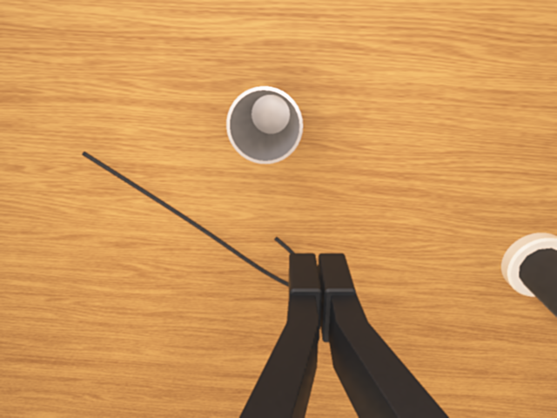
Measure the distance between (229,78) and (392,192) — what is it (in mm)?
256

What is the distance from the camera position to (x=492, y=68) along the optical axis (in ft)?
1.50

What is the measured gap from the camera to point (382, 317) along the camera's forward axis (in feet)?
1.91

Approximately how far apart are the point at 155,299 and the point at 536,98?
0.58m

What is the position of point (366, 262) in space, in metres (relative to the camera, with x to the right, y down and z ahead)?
(0.126, 0.076, 0.553)

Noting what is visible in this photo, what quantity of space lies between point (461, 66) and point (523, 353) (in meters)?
0.44

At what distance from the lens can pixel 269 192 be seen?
1.715 ft

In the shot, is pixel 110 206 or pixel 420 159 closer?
pixel 420 159

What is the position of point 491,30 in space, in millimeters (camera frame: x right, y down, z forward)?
(244, -204, 444)

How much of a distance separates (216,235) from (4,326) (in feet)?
1.27

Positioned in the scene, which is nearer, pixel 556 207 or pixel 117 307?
pixel 556 207

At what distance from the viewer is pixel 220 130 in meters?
0.50

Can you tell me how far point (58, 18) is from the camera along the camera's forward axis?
459 millimetres

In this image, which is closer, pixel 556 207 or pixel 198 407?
pixel 556 207

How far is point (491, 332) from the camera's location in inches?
23.01

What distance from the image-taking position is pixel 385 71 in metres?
0.46

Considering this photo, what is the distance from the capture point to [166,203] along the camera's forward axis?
1.742 ft
